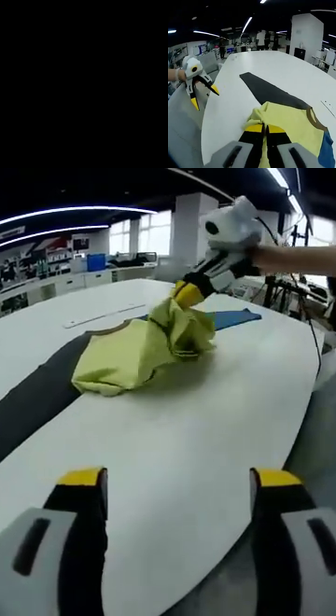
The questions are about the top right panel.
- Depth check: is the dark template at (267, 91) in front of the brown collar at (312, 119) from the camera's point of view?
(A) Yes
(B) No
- (B) No
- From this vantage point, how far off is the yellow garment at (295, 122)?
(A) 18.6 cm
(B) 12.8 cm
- (A) 18.6 cm
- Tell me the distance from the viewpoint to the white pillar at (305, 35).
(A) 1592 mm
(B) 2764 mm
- (A) 1592 mm
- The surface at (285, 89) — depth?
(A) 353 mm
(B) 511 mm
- (A) 353 mm
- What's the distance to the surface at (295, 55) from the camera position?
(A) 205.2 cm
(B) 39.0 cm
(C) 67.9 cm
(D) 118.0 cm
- (A) 205.2 cm
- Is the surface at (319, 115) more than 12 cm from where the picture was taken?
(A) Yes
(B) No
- (A) Yes
